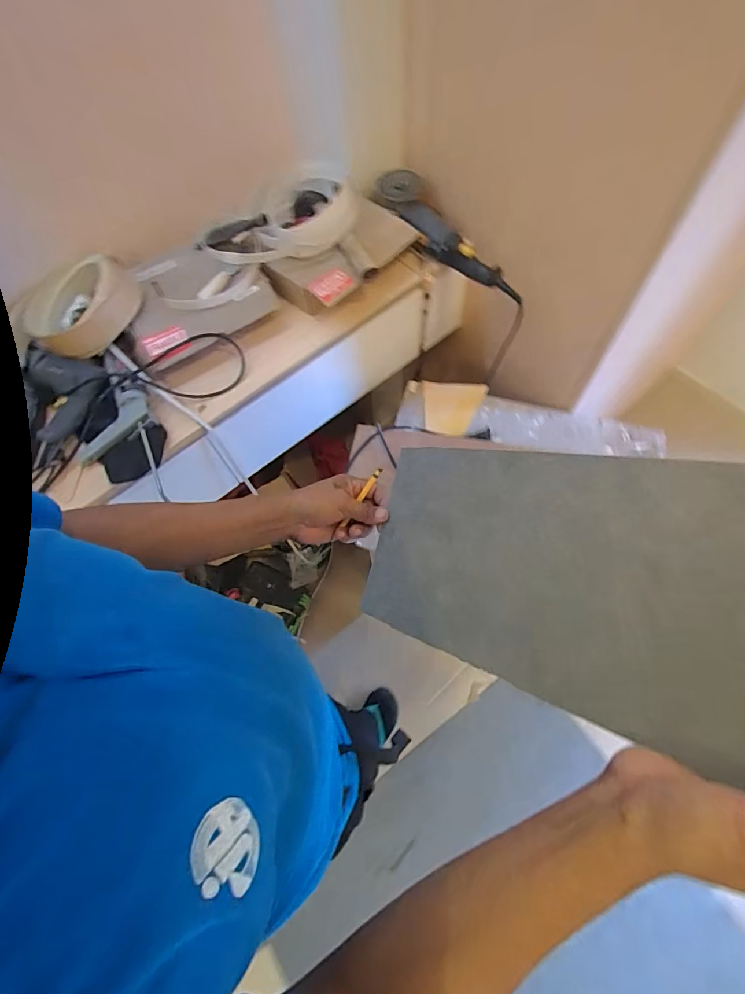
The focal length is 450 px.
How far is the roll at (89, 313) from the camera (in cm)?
83.5
